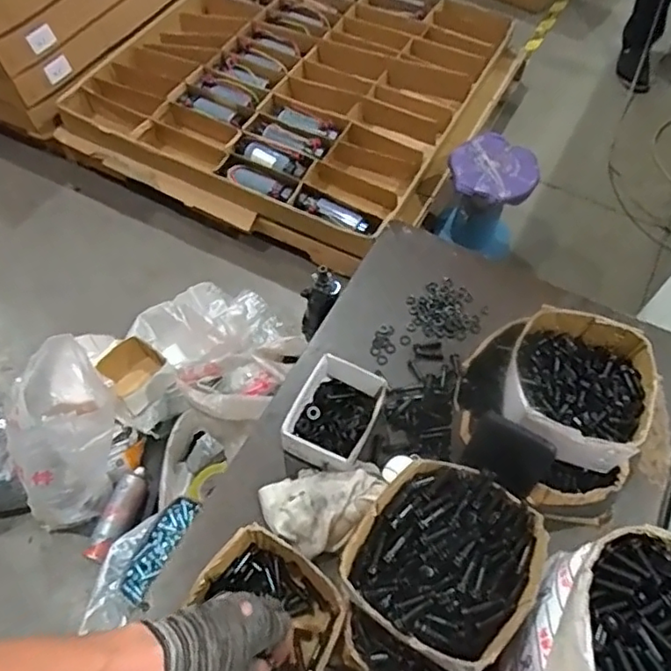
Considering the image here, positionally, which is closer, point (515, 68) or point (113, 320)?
point (113, 320)

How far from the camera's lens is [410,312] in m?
0.839

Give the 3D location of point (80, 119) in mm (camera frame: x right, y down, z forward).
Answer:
(-728, -615, 1678)

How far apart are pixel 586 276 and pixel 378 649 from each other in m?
1.383

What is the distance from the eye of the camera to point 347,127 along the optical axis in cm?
169.5

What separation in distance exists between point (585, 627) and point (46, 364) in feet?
3.802

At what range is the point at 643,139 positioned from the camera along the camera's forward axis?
1.969 metres

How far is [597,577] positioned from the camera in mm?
425

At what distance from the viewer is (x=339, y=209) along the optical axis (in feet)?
5.108

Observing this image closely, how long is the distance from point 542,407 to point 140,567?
2.186ft

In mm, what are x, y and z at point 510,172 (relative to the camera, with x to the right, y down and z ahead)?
(444, -413, 1486)

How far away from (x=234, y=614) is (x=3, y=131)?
187.0cm

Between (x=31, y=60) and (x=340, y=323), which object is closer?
(x=340, y=323)

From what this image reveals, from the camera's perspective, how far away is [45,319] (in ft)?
5.589

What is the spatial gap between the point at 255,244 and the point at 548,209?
86.3cm

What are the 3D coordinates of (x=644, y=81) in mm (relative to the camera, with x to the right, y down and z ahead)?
(1118, -921, 2120)

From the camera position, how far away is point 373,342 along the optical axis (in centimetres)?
80.8

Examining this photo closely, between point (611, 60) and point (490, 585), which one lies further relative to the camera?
point (611, 60)

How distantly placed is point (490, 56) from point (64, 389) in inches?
62.40

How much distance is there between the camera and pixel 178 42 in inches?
71.75

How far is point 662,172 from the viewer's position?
6.127ft

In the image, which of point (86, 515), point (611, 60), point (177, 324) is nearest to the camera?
point (86, 515)

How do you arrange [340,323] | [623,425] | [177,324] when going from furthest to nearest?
[177,324], [340,323], [623,425]
